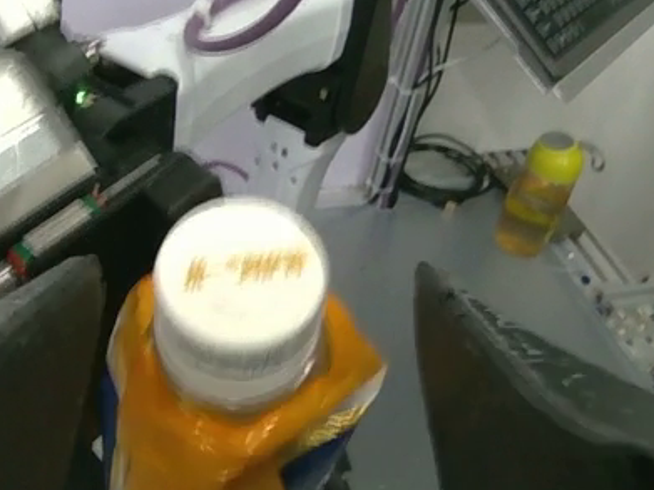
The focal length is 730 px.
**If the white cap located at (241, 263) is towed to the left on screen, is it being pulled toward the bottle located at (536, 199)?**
no

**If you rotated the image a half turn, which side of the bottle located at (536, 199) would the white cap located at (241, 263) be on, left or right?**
right

